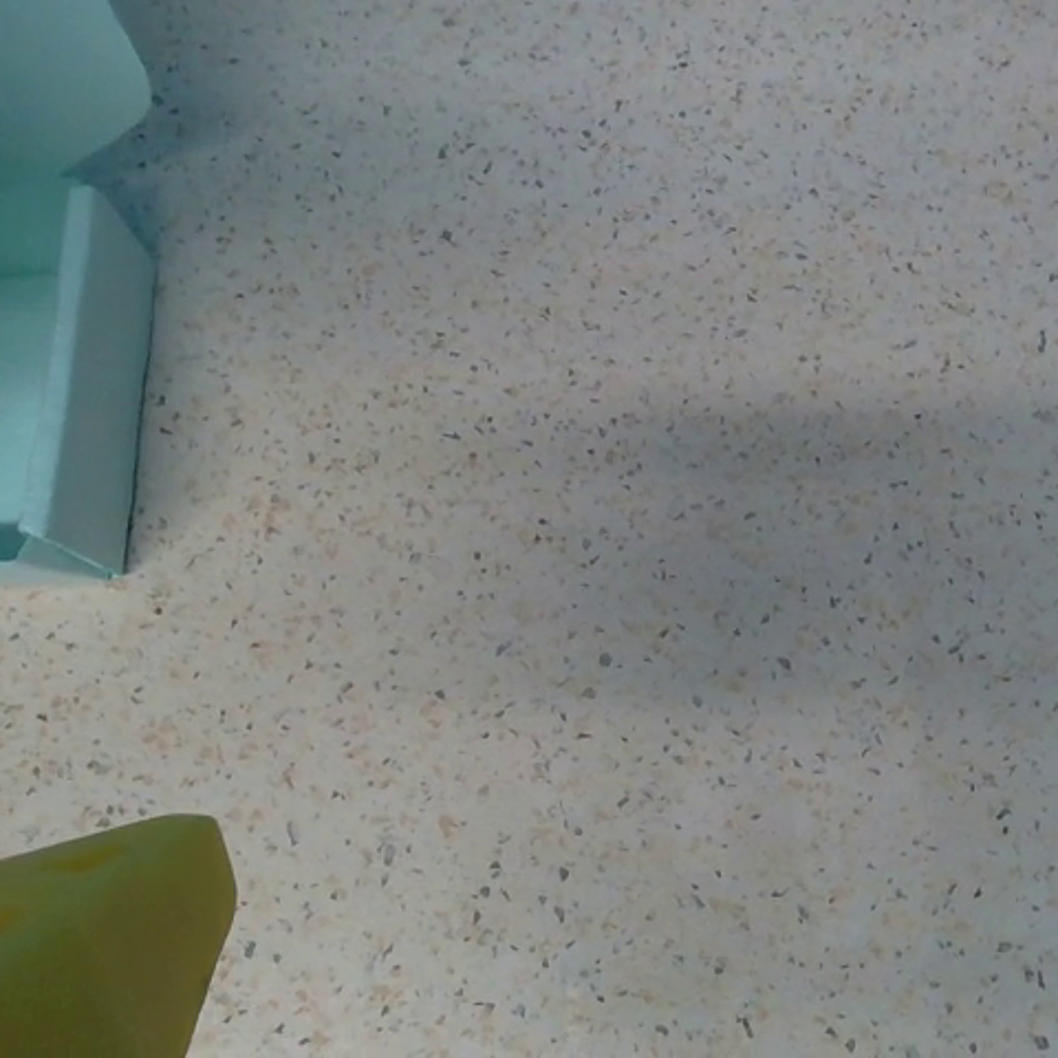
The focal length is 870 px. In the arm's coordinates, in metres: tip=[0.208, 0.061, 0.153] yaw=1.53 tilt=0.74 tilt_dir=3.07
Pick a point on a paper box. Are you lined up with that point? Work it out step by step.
Paper box: pixel (69, 347)
Spot straight below the gripper: (639, 818)
Offset right in the image ≈ -0.146 m
Offset up in the image ≈ 0.117 m
Image right, in the arm's axes = (cos(yaw), sin(yaw)) = (cos(1.53), sin(1.53)) = (0.041, 0.999)
Image up, in the arm's axes = (-sin(yaw), cos(yaw)) = (-0.999, 0.041)
Move = offset right * image right + offset up * image up = -0.146 * (0.041, 0.999) + 0.117 * (-0.999, 0.041) = (-0.123, -0.141) m
New position = tip + move = (0.208, 0.061) + (-0.123, -0.141) = (0.085, -0.080) m
Distance to move = sqrt((-0.123)^2 + (-0.141)^2) = 0.187 m
Lined up (within 0.02 m)? 0.187 >= 0.02, so no
